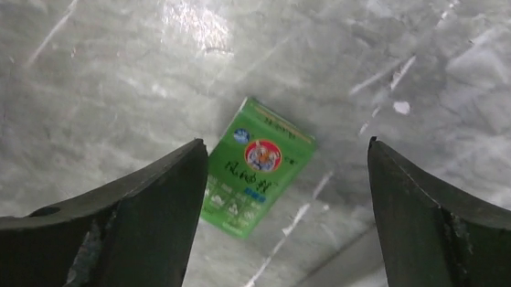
The span of the green packet at (262, 151) from edge to edge is 3.3 cm.
A ruler laid along the green packet at (262, 151) would read about 5.3 cm.
In this image, the depth of the green packet at (262, 151) is roughly 14.2 cm.
